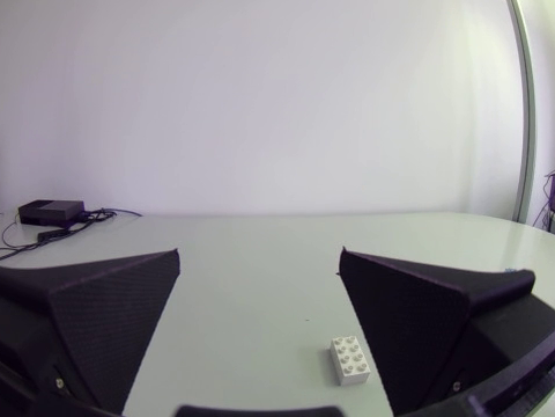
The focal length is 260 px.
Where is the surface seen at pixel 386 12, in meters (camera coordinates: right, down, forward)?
(0.408, -0.677, 0.679)

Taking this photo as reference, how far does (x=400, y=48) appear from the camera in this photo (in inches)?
28.46

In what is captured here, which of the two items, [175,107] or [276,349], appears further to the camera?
[175,107]

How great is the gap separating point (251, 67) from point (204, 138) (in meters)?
0.255

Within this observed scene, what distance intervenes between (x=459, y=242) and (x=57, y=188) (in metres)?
1.314

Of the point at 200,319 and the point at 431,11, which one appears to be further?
the point at 431,11

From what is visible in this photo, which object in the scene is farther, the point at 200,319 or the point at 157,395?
the point at 200,319

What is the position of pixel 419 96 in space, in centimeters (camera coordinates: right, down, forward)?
(51.6, -38.4, 78.0)

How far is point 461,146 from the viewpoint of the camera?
2.818 ft

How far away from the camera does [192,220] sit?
748mm

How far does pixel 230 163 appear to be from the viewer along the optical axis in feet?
2.510

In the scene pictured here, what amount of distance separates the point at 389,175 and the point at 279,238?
46.2 centimetres

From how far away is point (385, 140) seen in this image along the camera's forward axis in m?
0.808

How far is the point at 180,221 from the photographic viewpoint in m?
0.735

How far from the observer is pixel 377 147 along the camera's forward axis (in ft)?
2.660

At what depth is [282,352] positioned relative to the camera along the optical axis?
0.958 ft

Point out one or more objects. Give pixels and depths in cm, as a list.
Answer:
- white brick (350, 359): 26.2 cm

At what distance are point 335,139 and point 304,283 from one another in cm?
49.6
